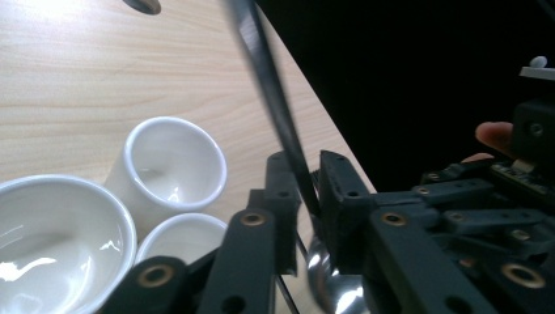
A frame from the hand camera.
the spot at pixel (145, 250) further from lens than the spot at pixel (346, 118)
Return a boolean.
false
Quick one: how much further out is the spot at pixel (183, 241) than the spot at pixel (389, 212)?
3.6 inches
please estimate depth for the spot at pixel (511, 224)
3.7 inches
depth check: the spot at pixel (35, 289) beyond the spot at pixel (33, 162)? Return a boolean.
false
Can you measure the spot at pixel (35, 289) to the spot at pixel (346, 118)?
23.0 inches
